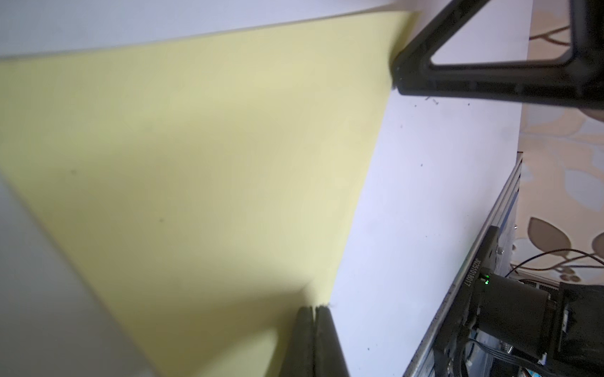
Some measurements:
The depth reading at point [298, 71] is 7.2 centimeters.
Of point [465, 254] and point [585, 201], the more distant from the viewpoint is point [585, 201].
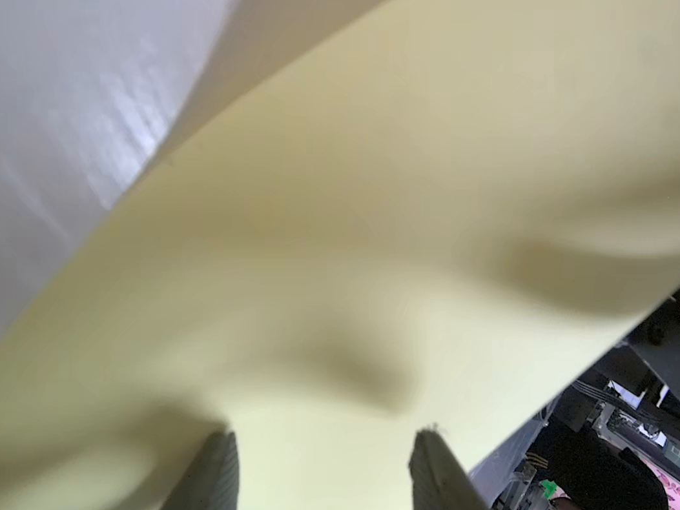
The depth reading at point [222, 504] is 8.8 centimeters.
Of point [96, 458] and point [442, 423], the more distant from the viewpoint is point [442, 423].
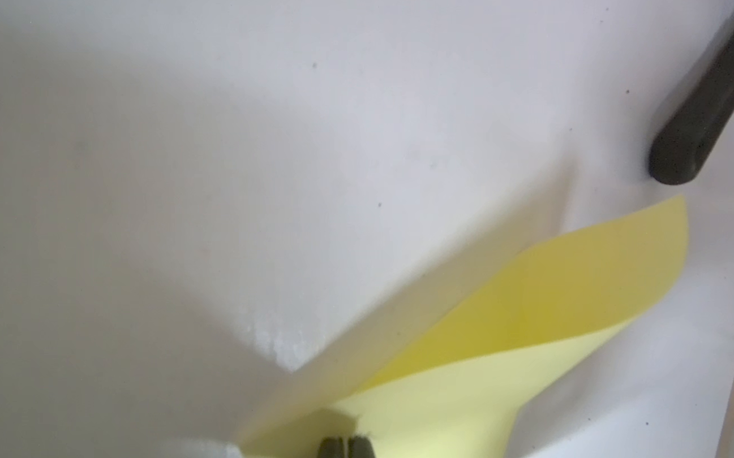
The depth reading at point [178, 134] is 6.3 centimeters.
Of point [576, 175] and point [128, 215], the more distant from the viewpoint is point [576, 175].
